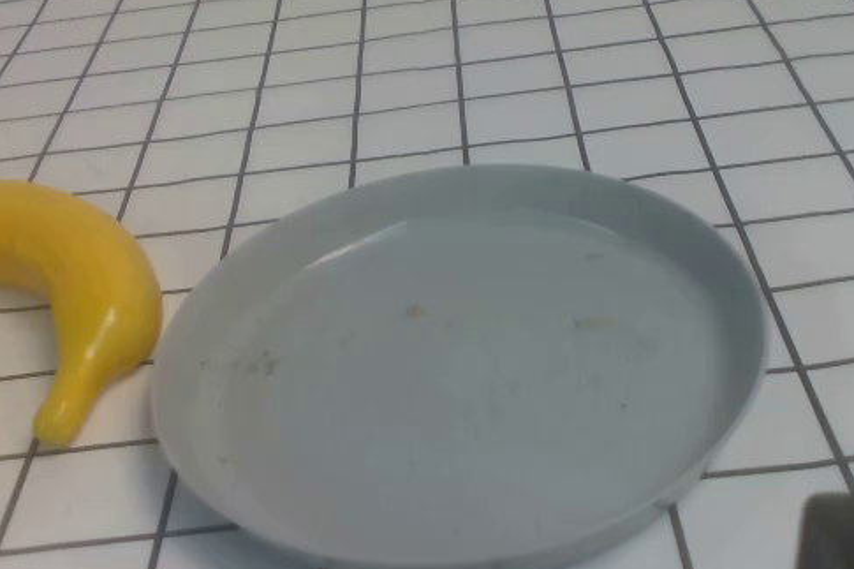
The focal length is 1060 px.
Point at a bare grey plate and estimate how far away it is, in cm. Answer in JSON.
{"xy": [460, 374], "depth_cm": 34.1}
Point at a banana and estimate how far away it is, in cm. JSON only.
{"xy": [29, 236], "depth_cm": 37.9}
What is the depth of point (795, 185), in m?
0.401
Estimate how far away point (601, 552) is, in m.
0.285
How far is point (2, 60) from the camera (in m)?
0.567
